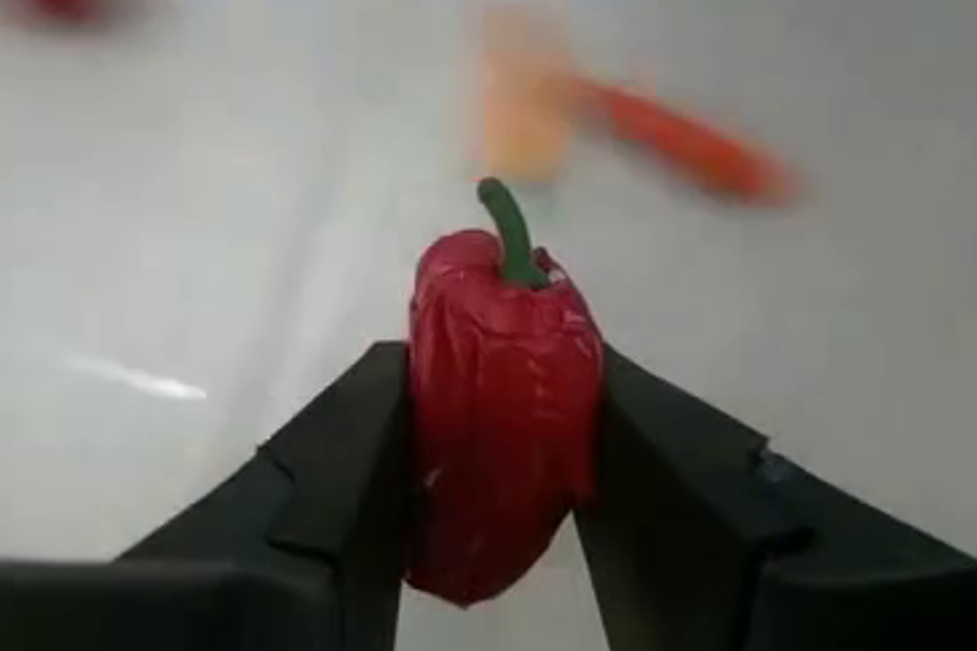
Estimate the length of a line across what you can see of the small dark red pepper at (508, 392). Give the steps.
True span ≈ 2.0 cm
Opposite edges: (410, 392), (600, 392)
Span in pixels = 600 - 410 = 190 px
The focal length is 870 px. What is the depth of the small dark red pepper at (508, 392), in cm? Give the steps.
Depth = focal length × true span / span in pixels = 870 × 2.0 / 190 = 9.2 cm
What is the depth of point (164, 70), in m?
0.24
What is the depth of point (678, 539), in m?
0.07
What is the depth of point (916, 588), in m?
0.04
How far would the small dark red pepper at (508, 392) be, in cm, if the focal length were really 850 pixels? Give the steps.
Depth = focal length × true span / span in pixels = 850 × 2.0 / 190 = 8.9 cm
